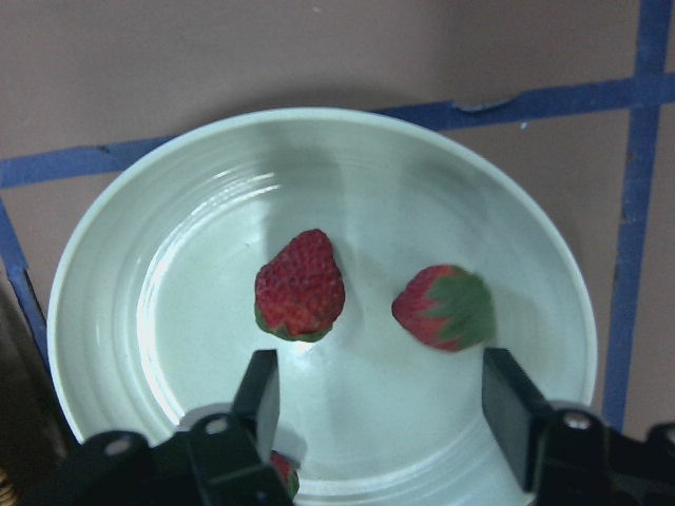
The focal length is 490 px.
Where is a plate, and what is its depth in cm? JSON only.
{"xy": [148, 315], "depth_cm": 19.3}
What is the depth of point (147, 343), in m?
0.20
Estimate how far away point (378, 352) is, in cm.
19.9
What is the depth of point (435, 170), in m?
0.16
